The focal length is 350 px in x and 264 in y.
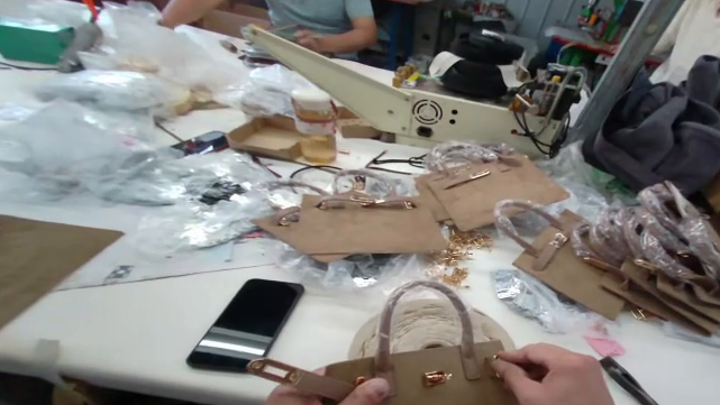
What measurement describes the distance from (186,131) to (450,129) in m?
0.625

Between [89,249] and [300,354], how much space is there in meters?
0.400

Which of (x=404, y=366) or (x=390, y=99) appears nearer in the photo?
(x=404, y=366)

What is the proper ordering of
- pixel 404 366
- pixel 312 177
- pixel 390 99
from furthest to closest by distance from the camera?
1. pixel 390 99
2. pixel 312 177
3. pixel 404 366

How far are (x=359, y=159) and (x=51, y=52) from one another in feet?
3.019

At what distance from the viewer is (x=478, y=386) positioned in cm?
32.7

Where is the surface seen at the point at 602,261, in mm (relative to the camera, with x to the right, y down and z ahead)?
(401, 122, 503)

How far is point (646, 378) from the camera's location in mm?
356

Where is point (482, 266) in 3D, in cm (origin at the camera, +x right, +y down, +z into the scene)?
(20.6, 14.1, 56.6)

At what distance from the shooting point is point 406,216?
628 mm

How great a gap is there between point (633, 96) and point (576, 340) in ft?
2.148

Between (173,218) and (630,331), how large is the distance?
0.776m

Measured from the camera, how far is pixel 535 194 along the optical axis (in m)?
0.638

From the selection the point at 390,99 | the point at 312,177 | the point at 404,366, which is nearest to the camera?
the point at 404,366

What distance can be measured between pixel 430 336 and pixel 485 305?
5.03 inches

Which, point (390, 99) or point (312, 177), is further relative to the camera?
point (390, 99)

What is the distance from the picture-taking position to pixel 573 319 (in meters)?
0.432

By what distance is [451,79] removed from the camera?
0.923 meters

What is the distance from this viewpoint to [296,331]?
46.1 cm

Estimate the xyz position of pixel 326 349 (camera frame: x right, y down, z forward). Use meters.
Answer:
(-0.044, 0.237, 0.418)

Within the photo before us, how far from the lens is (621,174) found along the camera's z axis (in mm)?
647

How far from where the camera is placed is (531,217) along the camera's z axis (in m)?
0.654
